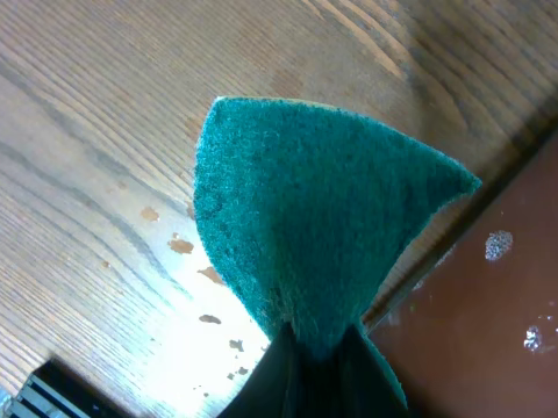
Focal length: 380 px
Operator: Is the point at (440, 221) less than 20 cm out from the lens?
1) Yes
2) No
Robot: 2
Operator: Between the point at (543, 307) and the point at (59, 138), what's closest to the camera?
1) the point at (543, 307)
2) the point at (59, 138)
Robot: 1
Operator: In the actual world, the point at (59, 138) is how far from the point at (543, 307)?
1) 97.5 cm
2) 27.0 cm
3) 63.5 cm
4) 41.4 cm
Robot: 4
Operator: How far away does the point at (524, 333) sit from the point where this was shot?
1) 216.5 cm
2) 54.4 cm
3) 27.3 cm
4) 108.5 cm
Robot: 3
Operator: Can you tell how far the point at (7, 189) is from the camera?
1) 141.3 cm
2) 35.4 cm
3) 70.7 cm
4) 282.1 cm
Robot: 2
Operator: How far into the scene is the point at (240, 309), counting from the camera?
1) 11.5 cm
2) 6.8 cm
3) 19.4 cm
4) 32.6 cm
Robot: 4
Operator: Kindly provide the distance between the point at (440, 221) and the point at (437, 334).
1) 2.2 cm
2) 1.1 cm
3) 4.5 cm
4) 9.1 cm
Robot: 4
